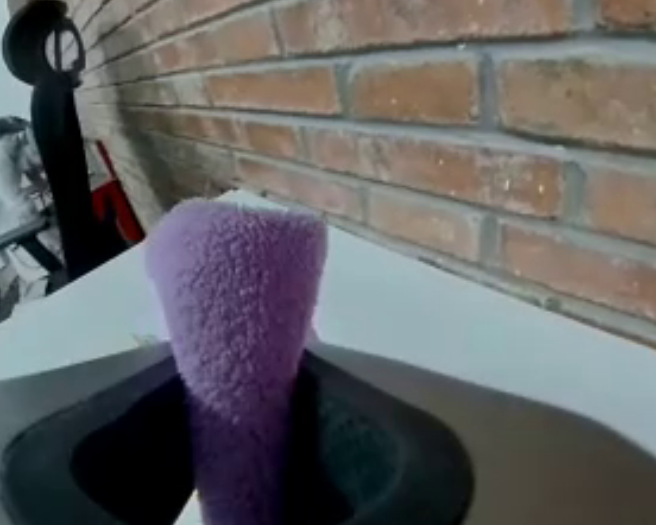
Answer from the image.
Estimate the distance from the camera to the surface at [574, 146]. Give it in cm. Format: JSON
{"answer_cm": 19.4}
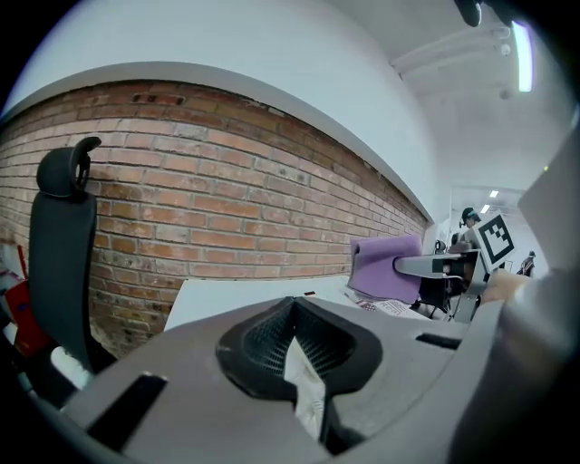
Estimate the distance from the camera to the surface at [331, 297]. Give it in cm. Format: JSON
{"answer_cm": 50.1}
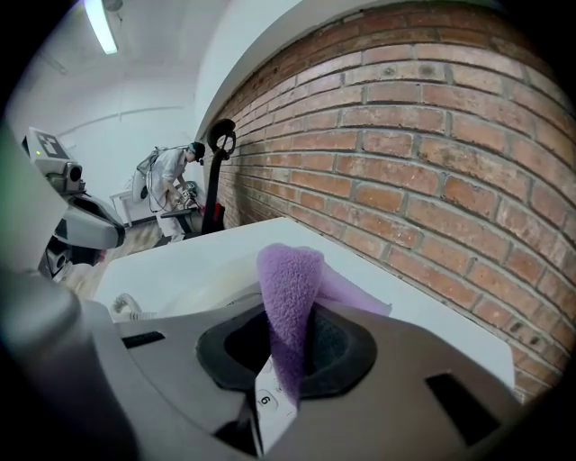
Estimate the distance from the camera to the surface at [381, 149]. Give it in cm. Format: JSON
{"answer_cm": 23.2}
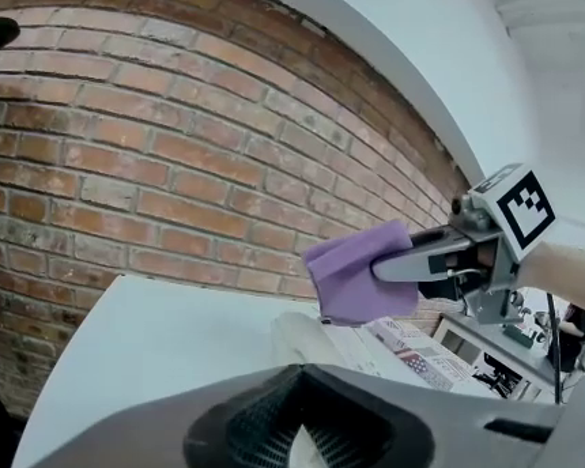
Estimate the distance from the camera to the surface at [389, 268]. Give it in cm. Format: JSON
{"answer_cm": 19.8}
